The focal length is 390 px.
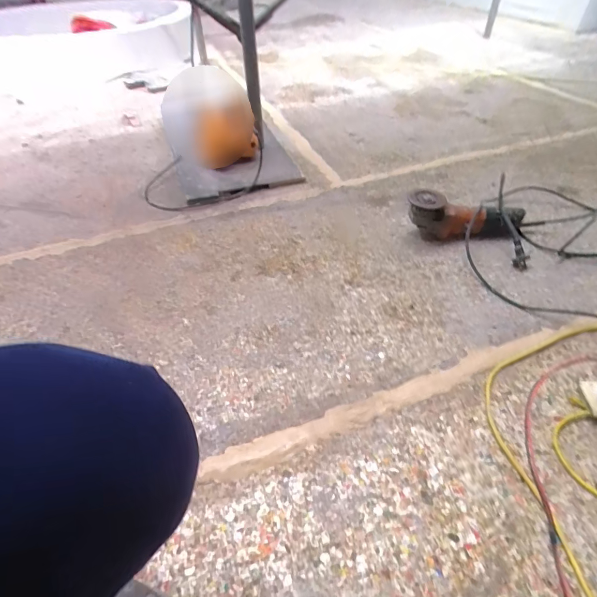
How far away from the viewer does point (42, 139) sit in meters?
1.454

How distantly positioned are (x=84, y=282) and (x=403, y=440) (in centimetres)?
75.6

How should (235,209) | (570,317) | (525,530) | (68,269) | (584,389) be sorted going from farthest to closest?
(235,209) > (68,269) > (570,317) > (584,389) > (525,530)

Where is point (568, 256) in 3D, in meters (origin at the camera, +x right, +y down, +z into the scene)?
(0.626, -0.096, 0.894)

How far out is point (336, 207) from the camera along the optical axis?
3.482 feet

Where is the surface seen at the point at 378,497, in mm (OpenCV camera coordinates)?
(111, 274, 530)

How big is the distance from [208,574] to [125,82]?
7.282ft

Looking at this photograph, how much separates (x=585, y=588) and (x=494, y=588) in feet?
0.351

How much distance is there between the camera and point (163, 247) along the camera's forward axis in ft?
3.130

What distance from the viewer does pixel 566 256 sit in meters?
0.896

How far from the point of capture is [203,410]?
0.631 m

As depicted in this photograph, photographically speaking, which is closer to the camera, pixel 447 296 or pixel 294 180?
pixel 447 296

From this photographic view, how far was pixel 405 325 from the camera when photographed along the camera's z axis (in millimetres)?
755

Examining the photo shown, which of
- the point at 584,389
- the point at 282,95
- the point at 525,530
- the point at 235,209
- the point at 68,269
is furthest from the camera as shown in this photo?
the point at 282,95

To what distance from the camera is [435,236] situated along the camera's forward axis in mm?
927

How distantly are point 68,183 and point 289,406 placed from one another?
1.064 m

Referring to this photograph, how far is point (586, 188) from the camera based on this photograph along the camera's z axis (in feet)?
3.624

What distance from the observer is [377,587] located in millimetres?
458

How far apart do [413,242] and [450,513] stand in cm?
61.5

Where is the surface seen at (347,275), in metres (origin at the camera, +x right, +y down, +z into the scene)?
(0.110, -0.050, 0.859)

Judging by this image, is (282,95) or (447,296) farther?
(282,95)

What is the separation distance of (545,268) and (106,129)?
65.88 inches

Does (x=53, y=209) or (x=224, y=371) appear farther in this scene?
(x=53, y=209)
